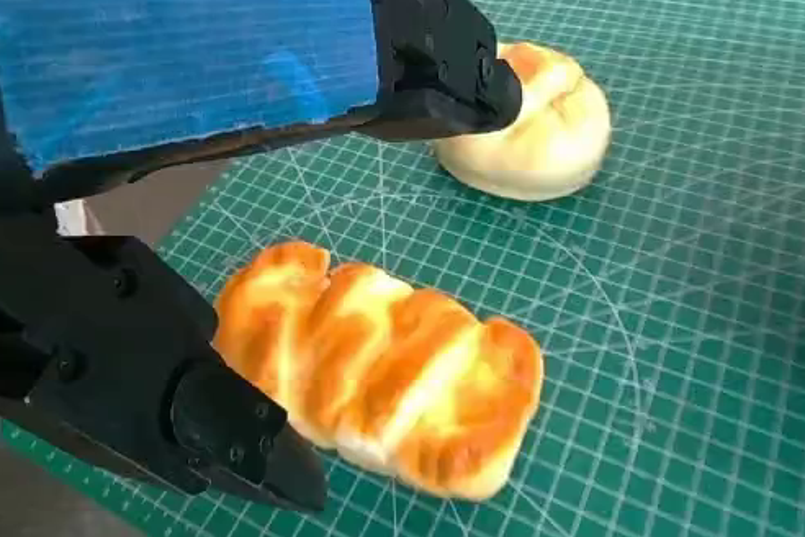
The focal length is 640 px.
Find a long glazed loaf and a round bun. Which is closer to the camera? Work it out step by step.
Long glazed loaf: at (380, 367), depth ≈ 19.1 cm
Round bun: at (530, 131), depth ≈ 25.7 cm
Compare the depths: 19.1 < 25.7
Closer: long glazed loaf
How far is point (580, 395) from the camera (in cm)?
22.1
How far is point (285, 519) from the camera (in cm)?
20.6
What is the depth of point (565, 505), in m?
0.20
